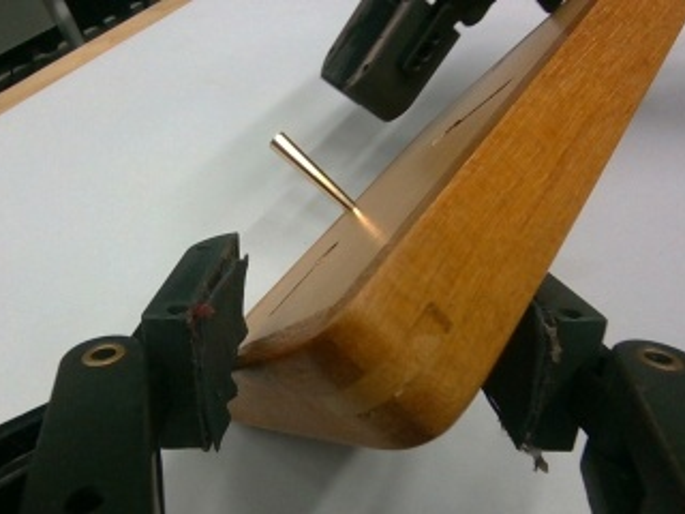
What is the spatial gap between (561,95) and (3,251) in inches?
10.05

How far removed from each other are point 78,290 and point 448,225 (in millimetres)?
190

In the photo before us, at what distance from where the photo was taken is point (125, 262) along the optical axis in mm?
210

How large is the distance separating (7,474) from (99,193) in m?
0.220

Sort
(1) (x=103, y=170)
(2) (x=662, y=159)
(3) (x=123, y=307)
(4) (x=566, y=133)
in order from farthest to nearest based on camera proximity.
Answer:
(1) (x=103, y=170)
(2) (x=662, y=159)
(3) (x=123, y=307)
(4) (x=566, y=133)

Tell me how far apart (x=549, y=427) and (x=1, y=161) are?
1.106 feet

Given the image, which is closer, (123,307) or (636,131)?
(123,307)

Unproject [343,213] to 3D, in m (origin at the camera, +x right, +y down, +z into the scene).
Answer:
(0.000, -0.020, 0.214)

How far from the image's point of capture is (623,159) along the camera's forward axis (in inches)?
8.77

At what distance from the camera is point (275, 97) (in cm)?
29.3

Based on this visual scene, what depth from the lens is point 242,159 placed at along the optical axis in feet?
0.832

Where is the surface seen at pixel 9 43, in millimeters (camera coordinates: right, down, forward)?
(-1099, -704, 1444)

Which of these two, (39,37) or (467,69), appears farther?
(39,37)

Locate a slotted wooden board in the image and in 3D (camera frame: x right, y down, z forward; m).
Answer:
(454, 247), at (0.016, -0.001, 0.070)

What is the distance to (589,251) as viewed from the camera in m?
0.190

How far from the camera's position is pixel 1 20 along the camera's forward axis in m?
1.412

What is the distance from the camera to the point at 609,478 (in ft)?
0.227

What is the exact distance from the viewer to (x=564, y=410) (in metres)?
0.078
